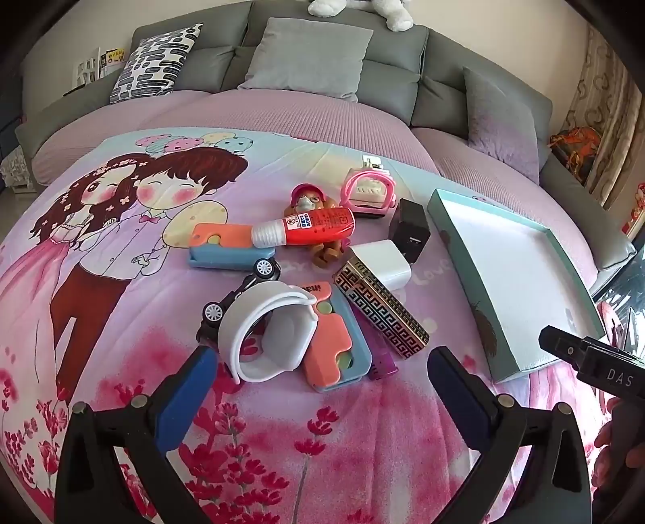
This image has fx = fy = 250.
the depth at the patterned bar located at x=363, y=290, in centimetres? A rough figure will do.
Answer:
16 centimetres
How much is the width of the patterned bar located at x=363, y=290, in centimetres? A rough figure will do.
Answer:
2 centimetres
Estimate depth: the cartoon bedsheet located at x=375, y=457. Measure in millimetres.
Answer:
114 millimetres
